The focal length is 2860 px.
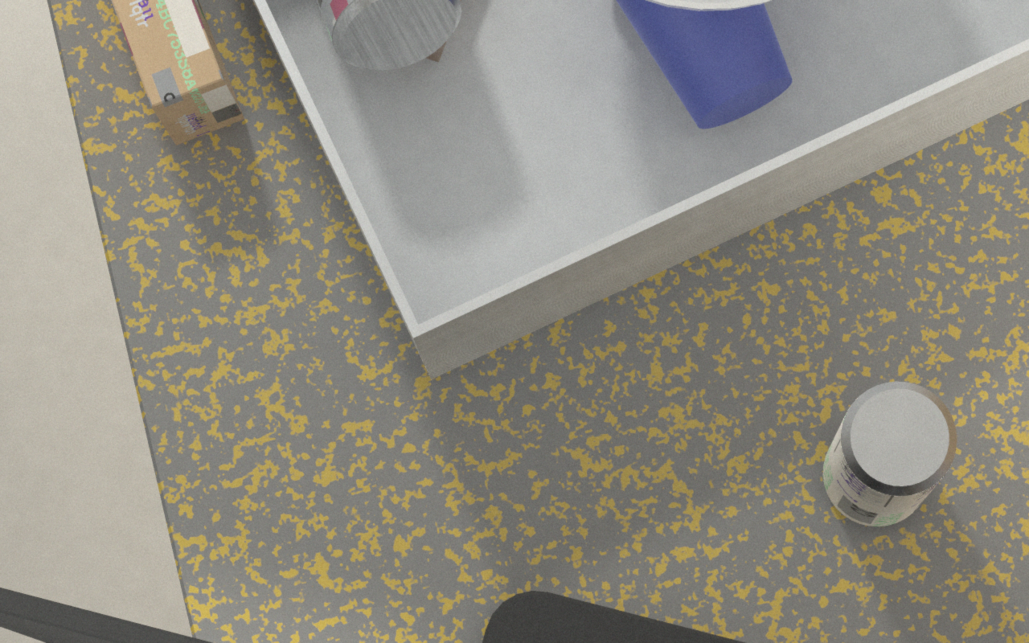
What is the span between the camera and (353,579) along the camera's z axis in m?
1.437

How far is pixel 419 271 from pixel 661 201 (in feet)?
0.423

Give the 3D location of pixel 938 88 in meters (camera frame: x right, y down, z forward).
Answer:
(0.200, -0.110, 1.347)

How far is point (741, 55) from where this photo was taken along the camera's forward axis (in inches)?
55.42

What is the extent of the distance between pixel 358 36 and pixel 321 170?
109 mm

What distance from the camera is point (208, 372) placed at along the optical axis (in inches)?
57.46

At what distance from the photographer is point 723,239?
57.19 inches

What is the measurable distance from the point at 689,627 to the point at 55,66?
934 mm

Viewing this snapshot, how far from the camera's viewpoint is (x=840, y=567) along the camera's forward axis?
1.428 m

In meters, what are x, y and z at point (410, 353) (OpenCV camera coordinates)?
(-0.053, 0.016, 1.457)

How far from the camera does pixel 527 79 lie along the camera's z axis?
147.7cm

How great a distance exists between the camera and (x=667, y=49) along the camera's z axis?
1.421 m

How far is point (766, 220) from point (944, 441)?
0.199 meters

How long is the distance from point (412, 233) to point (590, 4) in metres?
0.152

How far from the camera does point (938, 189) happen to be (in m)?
1.461

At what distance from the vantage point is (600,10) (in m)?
1.483

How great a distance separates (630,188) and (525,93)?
0.243 feet

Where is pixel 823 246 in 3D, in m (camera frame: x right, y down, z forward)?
(0.158, -0.038, 1.458)
